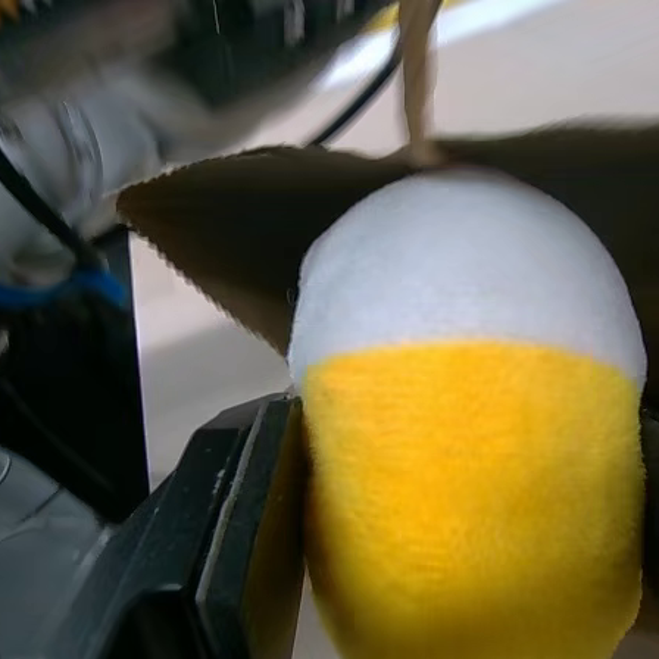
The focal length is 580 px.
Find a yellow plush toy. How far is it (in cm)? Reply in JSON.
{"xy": [468, 361], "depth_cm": 6.9}
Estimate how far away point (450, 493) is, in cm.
6.7
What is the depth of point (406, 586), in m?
0.07
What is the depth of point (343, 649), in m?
0.07
